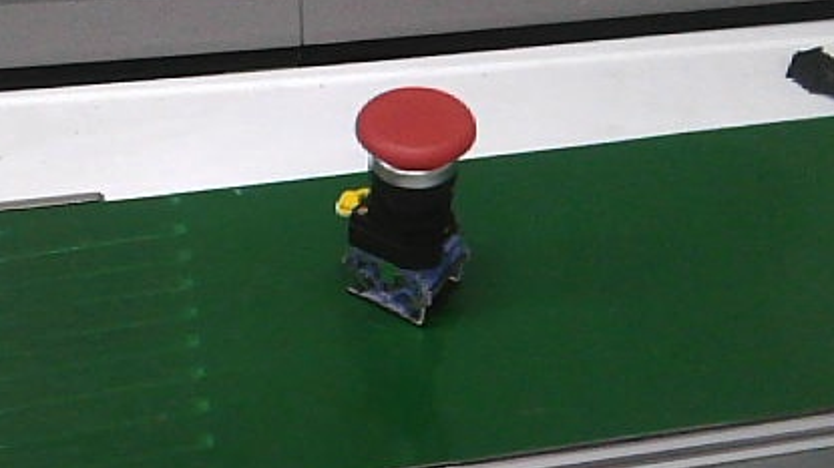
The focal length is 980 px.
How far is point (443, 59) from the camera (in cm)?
59.0
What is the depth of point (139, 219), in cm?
39.1
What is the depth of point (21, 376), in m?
0.339
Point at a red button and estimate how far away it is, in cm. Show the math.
Location: (419, 129)
Edge pixels: (356, 129), (475, 129)
Span in the image = 475 - 356 = 119 px
Actual span ≈ 3.6 cm
Distance = focal length × actual span / span in the image = 980 × 3.6 / 119 = 29.6 cm
